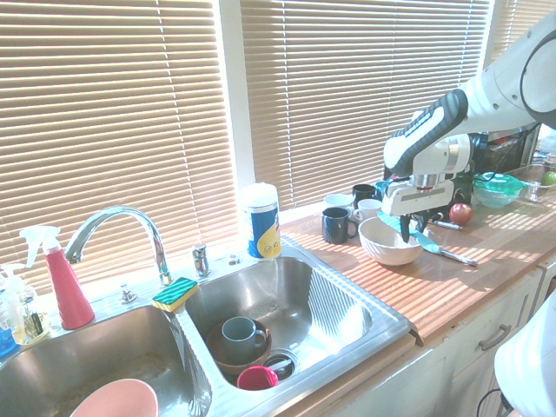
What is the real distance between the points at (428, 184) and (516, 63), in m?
0.398
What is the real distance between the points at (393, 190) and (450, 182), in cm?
16.2
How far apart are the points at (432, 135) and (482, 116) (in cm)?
8.5
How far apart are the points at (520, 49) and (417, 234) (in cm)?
57.8
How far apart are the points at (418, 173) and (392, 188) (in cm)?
12.1
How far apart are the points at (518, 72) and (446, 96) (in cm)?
11.7
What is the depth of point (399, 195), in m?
0.825
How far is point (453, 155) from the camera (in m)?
0.689
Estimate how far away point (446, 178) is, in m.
0.836
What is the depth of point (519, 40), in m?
0.441
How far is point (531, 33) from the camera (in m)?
0.422
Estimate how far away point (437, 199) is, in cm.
87.5
